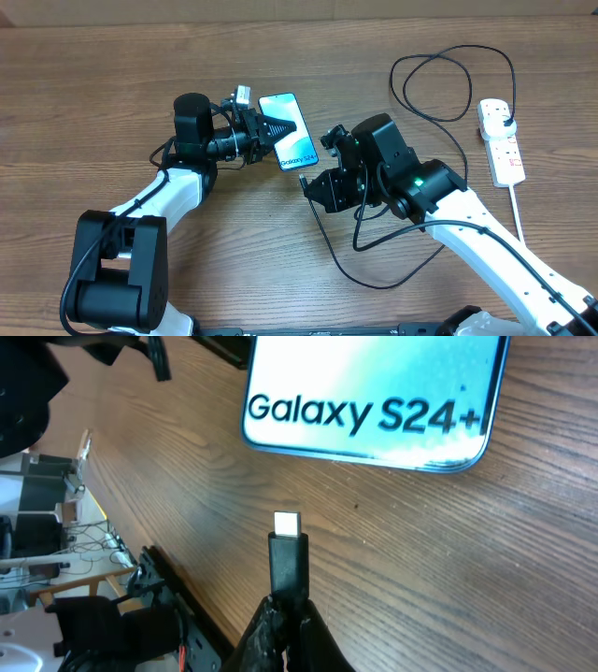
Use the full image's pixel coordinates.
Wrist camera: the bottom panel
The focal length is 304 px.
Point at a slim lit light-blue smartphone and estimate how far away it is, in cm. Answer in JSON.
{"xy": [375, 400], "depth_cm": 8.6}
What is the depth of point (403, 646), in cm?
24.7
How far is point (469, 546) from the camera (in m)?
0.220
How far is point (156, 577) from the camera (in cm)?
44.5
